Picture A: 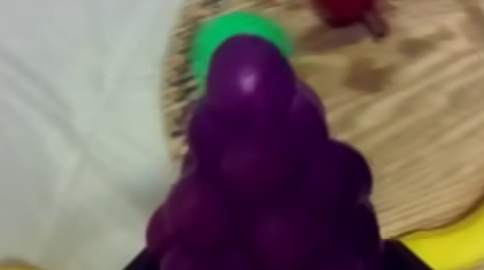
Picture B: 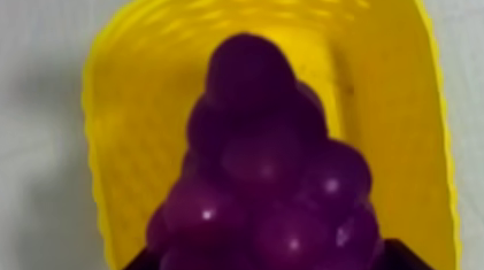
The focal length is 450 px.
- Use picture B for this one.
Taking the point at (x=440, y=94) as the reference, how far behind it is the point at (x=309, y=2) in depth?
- Approximately 73 mm
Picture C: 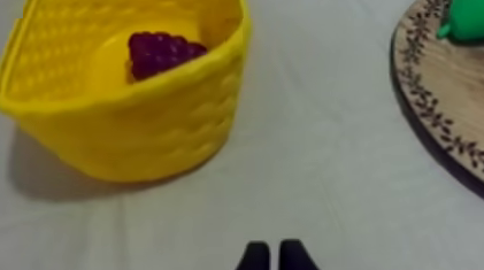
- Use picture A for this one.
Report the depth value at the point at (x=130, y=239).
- Approximately 376 mm
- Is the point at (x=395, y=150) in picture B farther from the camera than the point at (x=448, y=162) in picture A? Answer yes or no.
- No
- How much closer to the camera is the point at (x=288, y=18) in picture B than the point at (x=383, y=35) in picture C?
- 113 mm
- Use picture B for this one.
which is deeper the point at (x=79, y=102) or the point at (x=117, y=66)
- The point at (x=79, y=102)
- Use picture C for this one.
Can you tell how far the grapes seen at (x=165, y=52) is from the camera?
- Approximately 377 mm
